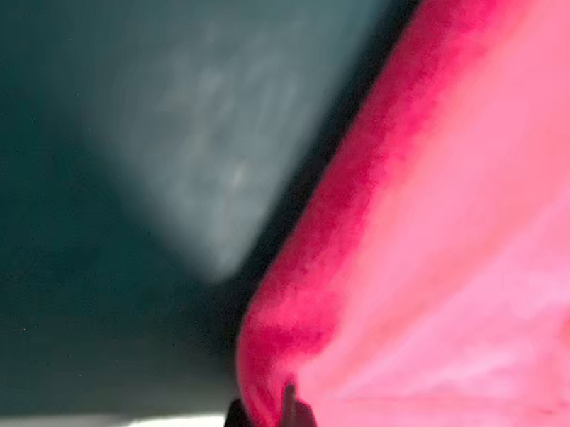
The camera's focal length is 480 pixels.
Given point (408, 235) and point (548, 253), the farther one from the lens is point (548, 253).
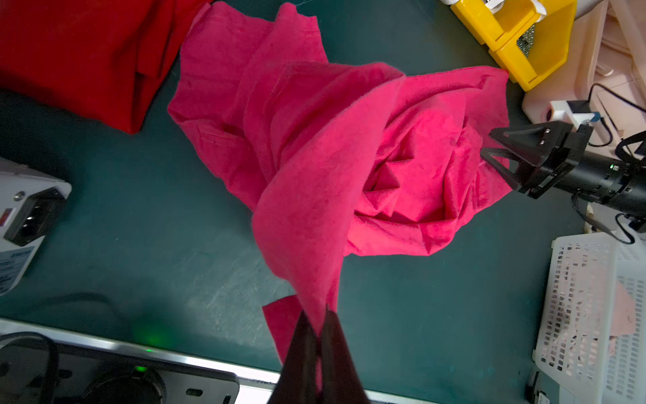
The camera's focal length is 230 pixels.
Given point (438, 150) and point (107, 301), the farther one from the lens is point (438, 150).
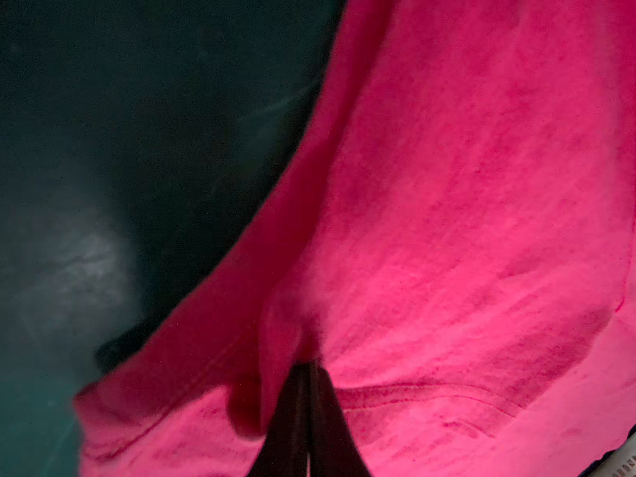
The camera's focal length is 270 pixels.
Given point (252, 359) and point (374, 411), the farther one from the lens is point (374, 411).
